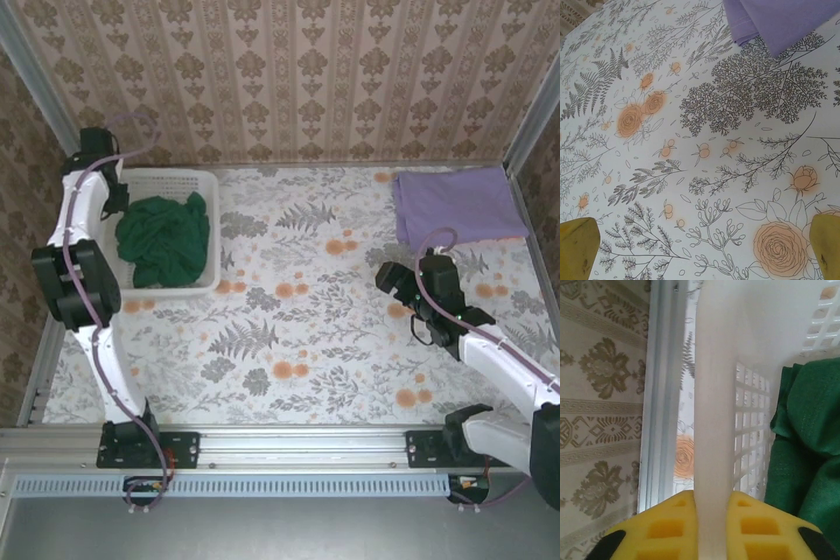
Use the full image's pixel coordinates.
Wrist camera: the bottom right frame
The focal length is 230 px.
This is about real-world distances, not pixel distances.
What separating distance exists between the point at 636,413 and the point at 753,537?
0.27 m

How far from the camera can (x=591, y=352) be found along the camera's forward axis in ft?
0.78

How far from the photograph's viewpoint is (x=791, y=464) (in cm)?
16.9

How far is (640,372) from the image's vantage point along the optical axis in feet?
1.01

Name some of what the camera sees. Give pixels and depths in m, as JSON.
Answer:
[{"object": "basket", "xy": [714, 396], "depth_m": 0.082}]

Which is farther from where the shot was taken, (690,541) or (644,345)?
(644,345)

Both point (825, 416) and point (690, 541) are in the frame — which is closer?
point (690, 541)

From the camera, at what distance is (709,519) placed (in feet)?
0.26

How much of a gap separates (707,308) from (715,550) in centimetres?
8.7

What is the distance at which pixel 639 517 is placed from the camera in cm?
7.2

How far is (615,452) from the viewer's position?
0.28 m

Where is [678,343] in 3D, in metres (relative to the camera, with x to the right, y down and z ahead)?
(-0.023, -0.081, 0.242)

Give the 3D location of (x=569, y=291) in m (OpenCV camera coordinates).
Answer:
(-0.121, -0.119, 0.212)

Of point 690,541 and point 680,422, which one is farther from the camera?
point 680,422

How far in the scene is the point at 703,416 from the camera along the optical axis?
0.08m

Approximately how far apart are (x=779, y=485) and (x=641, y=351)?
9.49 inches

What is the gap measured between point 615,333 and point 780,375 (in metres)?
0.19

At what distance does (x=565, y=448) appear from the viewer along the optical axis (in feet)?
0.73
